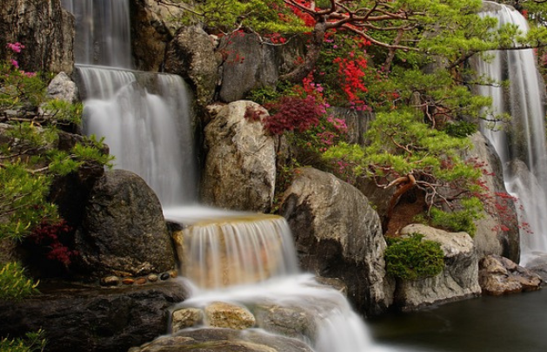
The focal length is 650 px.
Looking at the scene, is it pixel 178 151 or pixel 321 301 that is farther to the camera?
pixel 178 151

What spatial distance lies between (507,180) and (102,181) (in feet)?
42.9

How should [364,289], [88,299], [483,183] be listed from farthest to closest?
[483,183] > [364,289] > [88,299]

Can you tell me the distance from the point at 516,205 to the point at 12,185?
50.5 ft

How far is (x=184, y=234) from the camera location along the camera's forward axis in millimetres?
10769

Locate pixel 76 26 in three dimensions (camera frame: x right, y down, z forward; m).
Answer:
(-3.81, -2.99, 13.64)

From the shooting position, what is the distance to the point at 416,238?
13.6 meters

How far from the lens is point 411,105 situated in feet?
53.3

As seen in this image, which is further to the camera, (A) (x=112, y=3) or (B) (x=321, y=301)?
(A) (x=112, y=3)

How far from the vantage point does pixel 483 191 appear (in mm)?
15226

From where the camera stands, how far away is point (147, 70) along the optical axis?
1416 centimetres

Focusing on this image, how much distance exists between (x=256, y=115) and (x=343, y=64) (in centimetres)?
346

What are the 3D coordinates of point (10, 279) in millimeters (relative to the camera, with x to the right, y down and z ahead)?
(-2302, 894, 6625)

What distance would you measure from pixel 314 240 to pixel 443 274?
138 inches

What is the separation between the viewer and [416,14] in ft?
42.7

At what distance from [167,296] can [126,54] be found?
656 centimetres

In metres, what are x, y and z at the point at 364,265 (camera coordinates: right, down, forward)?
(1.77, 1.70, 12.56)

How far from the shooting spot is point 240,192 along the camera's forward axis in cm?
1264

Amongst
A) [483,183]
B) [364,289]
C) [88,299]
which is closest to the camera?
[88,299]

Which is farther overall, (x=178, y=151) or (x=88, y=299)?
(x=178, y=151)

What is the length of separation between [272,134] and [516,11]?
13.2m

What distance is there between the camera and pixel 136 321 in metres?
9.30

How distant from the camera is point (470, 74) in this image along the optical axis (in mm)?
17572
